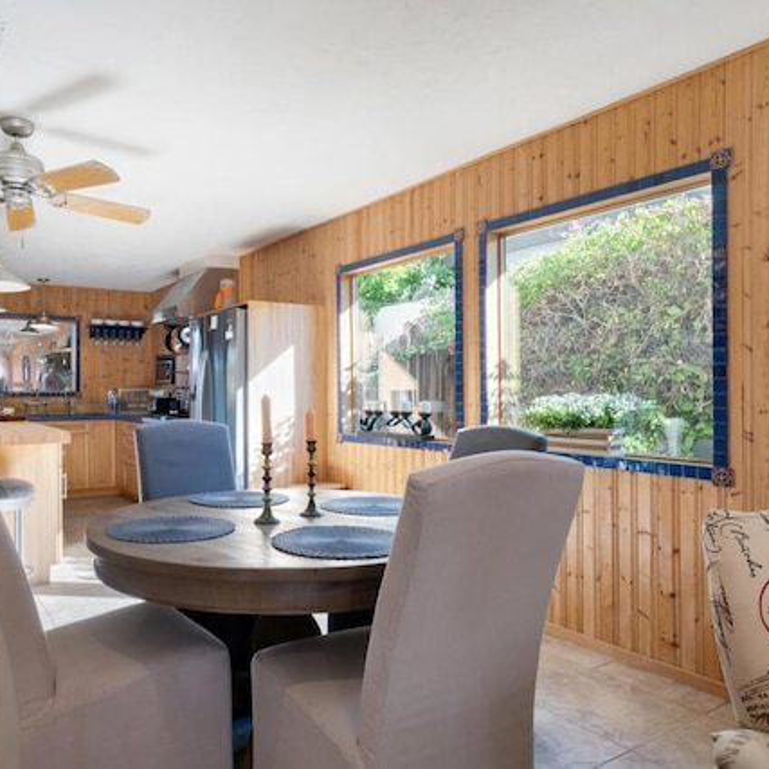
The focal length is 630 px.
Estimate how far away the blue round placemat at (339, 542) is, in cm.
175.9
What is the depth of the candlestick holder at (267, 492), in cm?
208.6
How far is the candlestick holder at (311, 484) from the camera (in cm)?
218.1
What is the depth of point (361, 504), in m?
2.316
